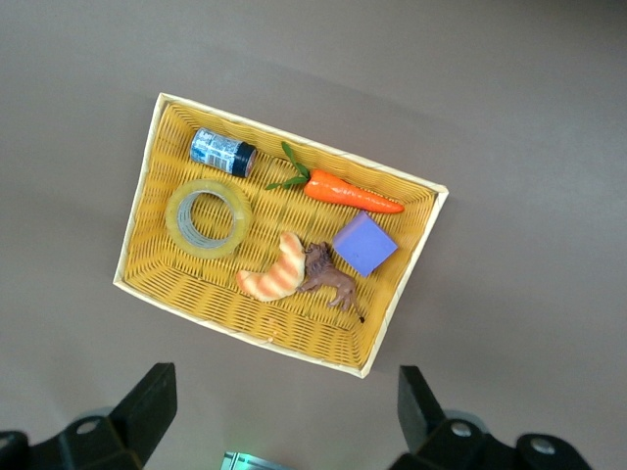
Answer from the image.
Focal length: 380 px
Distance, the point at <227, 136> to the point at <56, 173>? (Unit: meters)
Approximately 0.282 m
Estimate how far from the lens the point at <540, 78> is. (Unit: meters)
Approximately 0.512 m
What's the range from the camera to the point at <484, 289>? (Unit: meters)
Approximately 0.575 m
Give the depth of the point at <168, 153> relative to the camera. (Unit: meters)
Approximately 0.520 m
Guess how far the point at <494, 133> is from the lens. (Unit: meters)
Approximately 0.529 m
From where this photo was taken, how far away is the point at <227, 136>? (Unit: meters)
Approximately 0.523 m
